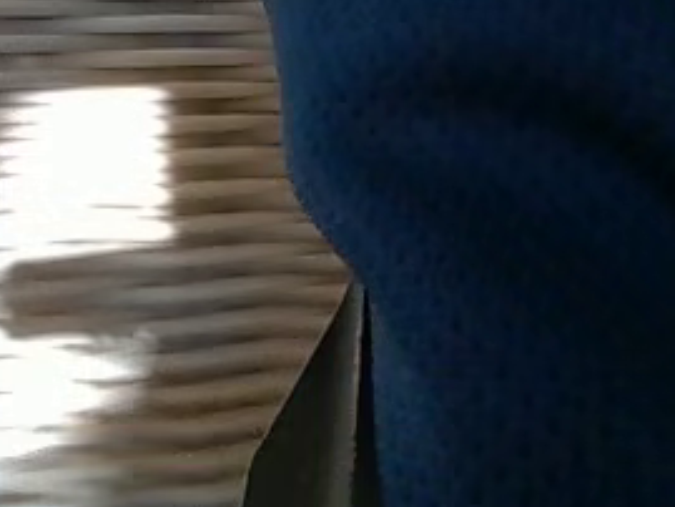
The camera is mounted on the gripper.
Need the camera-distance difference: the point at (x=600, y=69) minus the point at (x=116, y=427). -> -0.072 m
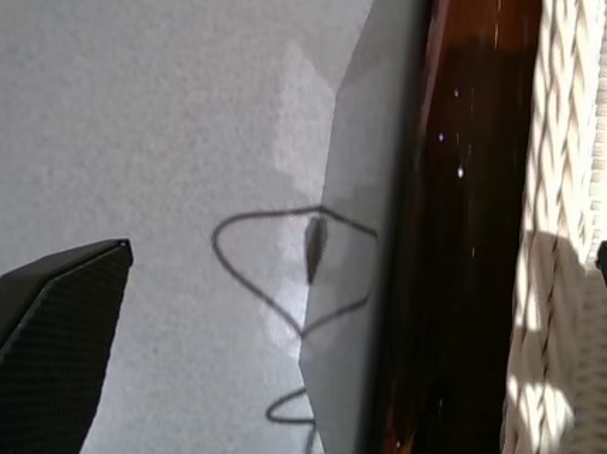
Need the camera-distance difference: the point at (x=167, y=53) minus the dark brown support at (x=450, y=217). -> 0.419 m
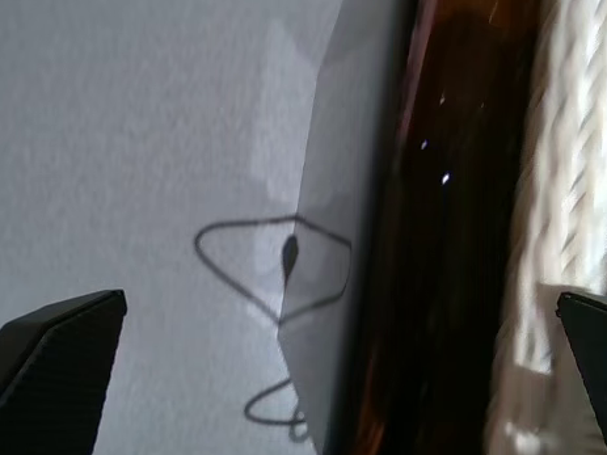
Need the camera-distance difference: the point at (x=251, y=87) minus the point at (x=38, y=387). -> 0.490 m
